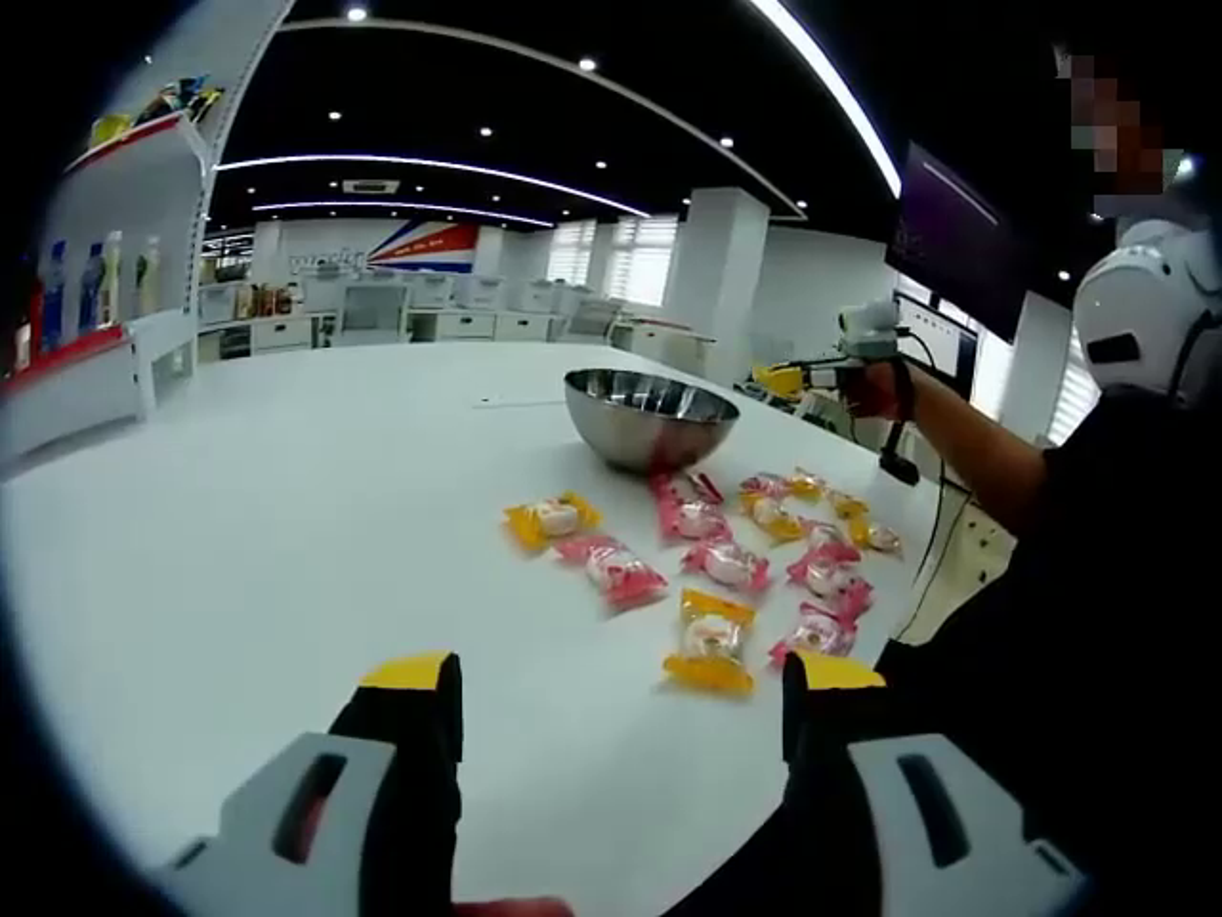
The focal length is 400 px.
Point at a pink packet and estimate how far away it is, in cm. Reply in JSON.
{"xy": [631, 583], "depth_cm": 25.6}
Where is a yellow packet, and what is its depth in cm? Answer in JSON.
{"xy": [707, 663], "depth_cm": 20.1}
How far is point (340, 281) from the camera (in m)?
1.610
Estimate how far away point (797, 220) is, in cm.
424.2
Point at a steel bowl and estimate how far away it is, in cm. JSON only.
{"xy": [652, 425], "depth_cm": 36.5}
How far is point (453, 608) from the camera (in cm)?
22.0
